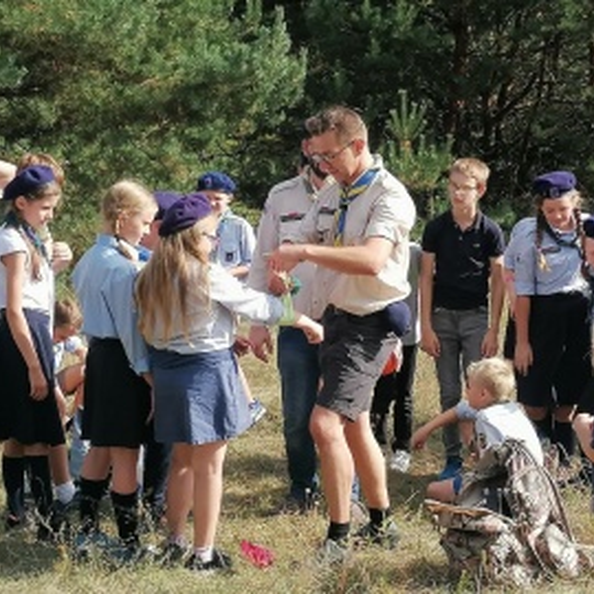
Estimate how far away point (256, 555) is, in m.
4.328
